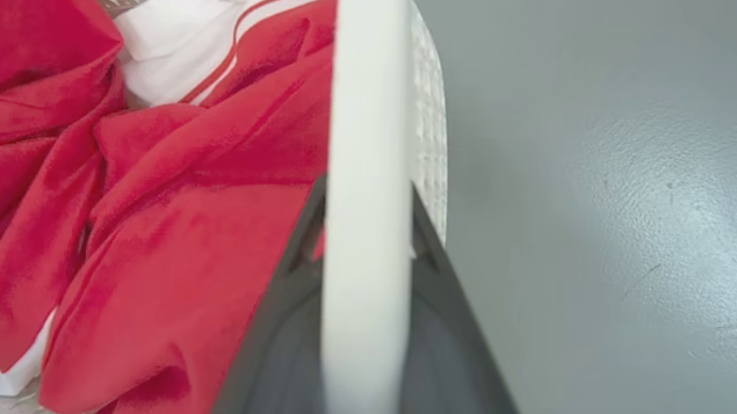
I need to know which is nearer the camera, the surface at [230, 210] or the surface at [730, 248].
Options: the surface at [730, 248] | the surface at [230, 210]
the surface at [230, 210]
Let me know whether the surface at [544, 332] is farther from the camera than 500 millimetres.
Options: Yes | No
No
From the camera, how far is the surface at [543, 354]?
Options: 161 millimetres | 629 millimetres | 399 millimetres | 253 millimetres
253 millimetres
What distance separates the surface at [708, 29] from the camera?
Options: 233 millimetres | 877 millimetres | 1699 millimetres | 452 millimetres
233 millimetres
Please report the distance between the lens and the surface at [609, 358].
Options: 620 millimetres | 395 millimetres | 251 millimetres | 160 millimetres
251 millimetres
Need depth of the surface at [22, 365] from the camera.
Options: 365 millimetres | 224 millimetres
224 millimetres
